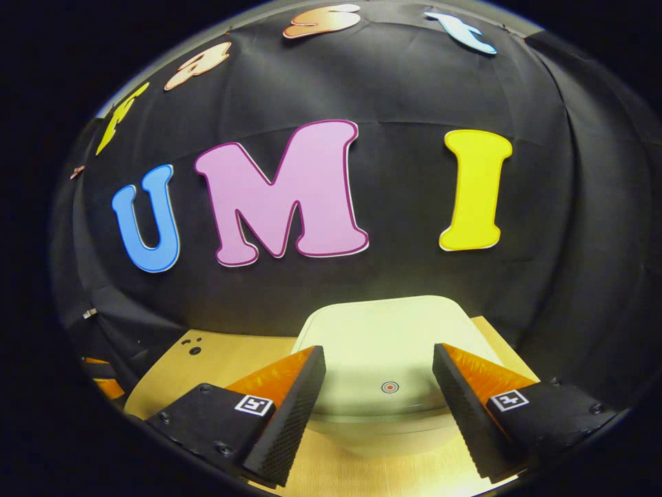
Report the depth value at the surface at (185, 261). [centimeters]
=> It's about 49.8 cm away.
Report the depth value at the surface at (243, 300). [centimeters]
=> It's about 55.2 cm away.
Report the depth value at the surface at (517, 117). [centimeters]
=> It's about 27.1 cm away.
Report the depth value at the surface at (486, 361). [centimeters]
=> It's about 8.7 cm away.
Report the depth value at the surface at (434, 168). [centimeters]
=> It's about 35.8 cm away.
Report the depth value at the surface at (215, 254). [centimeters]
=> It's about 47.8 cm away.
